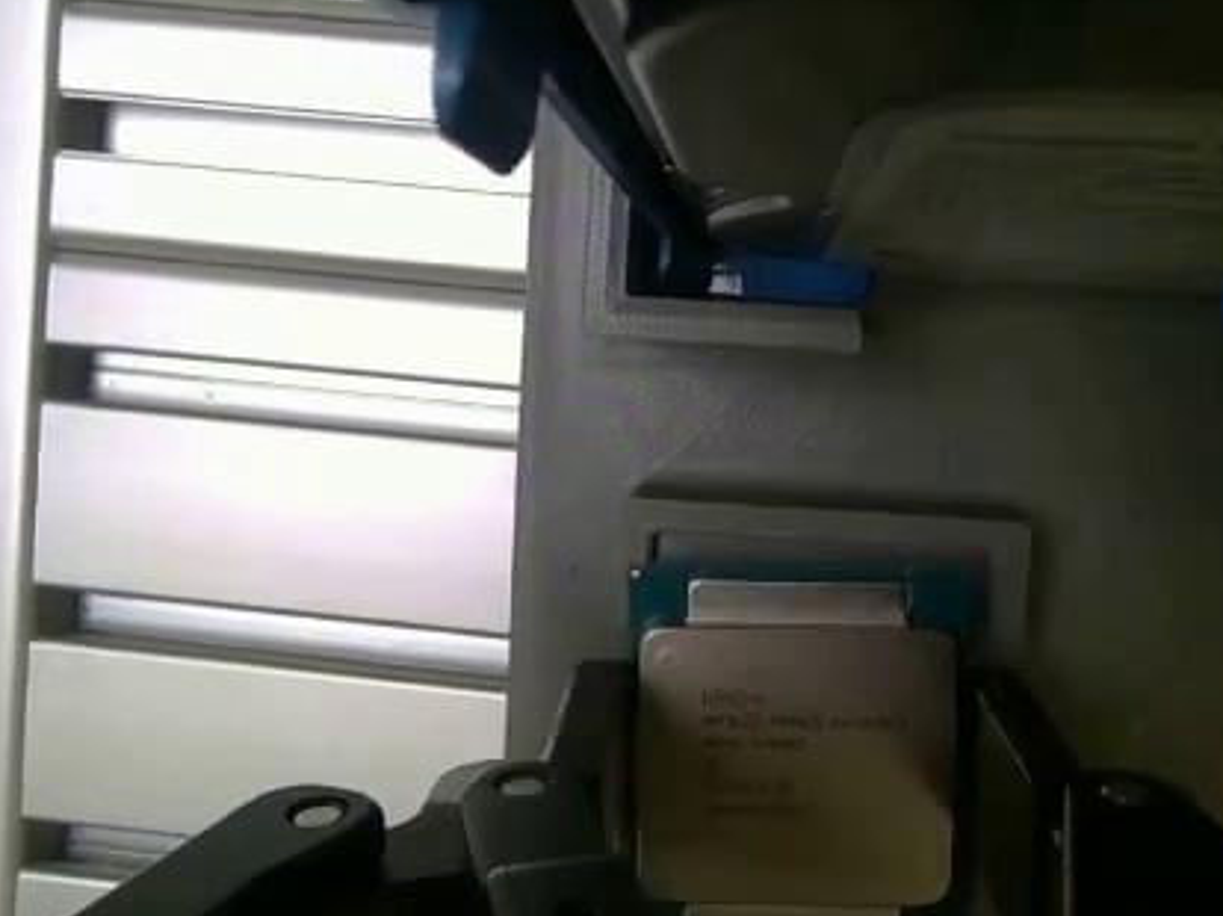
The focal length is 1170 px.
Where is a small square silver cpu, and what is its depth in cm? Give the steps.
Location: (796, 749)
Edge pixels: (796, 627), (796, 905)
Size in the image = 905 - 627 = 278 px
True size: about 3.3 cm
Distance = focal length * true size / size in the image = 1170 * 3.3 / 278 = 13.9 cm
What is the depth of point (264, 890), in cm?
8.8
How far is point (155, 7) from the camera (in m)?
0.185
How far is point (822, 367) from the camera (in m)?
0.171
